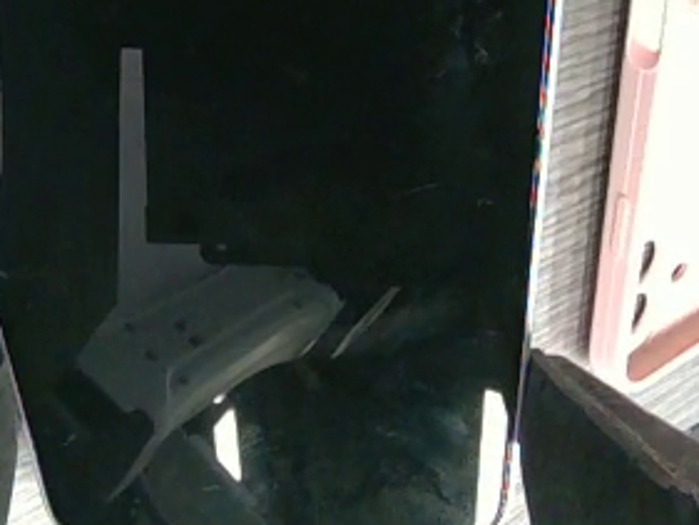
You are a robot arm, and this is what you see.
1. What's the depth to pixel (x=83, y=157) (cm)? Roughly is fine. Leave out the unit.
12
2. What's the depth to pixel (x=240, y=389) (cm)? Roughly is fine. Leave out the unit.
14
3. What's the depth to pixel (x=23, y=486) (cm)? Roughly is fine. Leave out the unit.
17
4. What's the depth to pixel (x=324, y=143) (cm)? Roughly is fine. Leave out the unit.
13
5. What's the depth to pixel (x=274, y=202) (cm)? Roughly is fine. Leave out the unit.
13
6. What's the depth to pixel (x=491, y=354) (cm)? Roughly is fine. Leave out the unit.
14
